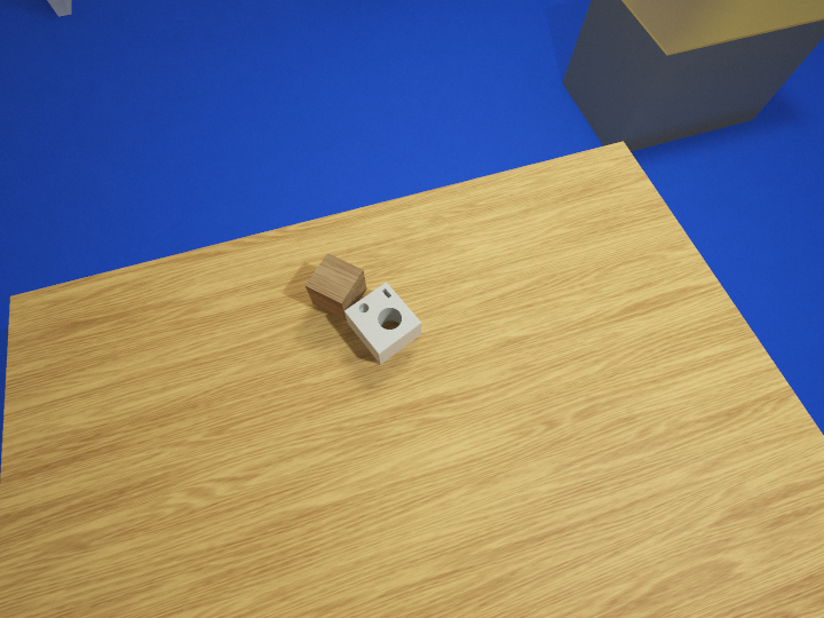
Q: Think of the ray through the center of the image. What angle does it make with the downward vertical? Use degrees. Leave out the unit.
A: 25
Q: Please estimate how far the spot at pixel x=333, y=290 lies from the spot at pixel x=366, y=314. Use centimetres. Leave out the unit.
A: 4.4
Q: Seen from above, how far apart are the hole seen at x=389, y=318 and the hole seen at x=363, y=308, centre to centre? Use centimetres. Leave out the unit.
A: 3.1
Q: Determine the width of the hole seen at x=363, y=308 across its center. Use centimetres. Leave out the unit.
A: 1.1
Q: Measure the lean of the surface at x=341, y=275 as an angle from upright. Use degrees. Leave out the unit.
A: 90
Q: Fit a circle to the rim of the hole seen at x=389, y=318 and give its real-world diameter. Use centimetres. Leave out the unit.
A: 2.6
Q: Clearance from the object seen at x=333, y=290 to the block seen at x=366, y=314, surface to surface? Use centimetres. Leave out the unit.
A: 0.4
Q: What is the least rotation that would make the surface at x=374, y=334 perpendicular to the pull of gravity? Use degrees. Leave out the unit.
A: 1
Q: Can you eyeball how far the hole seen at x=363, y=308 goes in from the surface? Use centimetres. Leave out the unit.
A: 0.9
